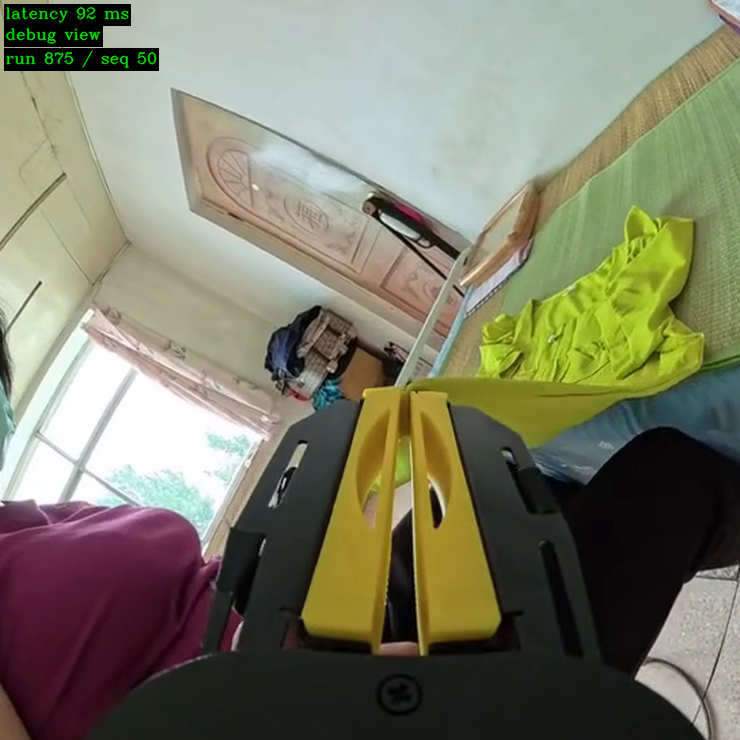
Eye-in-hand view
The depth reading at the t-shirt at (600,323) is 0.6 m.
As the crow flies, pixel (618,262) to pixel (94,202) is 4.1 m.
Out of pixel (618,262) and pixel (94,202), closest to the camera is pixel (618,262).
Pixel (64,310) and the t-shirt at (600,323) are 4.5 m apart.
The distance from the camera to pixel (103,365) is 3.7 m.
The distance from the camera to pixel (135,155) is 2.4 m.
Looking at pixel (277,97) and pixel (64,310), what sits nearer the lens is pixel (277,97).
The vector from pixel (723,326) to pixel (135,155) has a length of 3.4 m.
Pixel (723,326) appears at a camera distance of 0.3 m.
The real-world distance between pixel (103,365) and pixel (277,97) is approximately 3.4 m.
